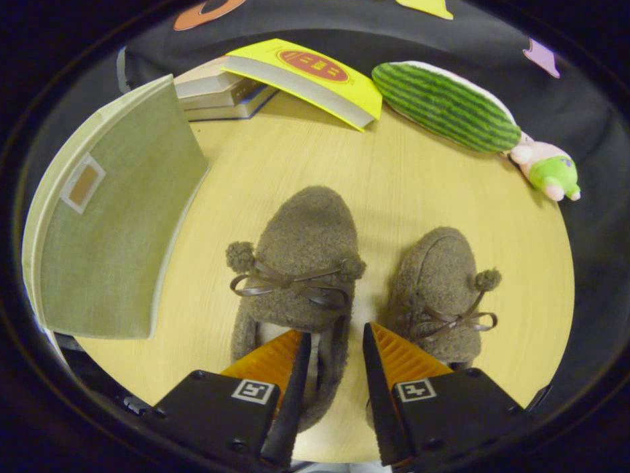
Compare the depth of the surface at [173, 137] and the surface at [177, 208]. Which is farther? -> the surface at [177, 208]
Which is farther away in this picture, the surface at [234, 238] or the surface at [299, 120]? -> the surface at [299, 120]
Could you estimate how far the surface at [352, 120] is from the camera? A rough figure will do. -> 30 cm
